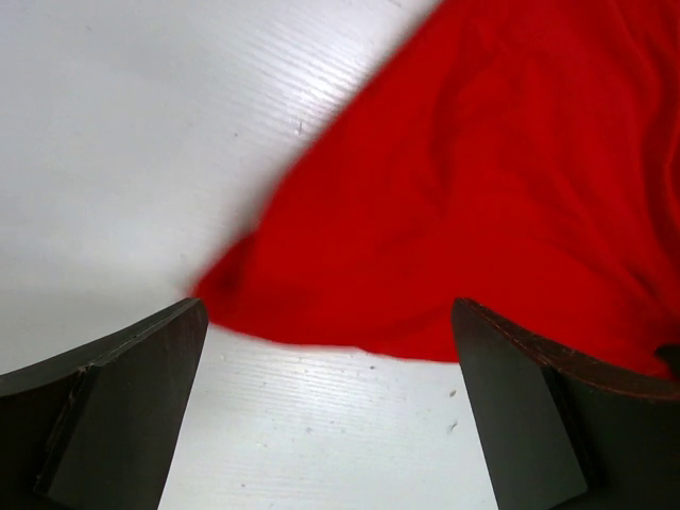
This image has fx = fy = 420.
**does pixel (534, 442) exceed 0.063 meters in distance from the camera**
yes

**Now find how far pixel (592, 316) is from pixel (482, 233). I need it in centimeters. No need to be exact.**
13 centimeters

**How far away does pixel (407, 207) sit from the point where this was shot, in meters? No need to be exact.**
0.25 meters

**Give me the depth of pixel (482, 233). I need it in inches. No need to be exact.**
11 inches

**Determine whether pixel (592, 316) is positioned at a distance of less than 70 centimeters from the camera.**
yes

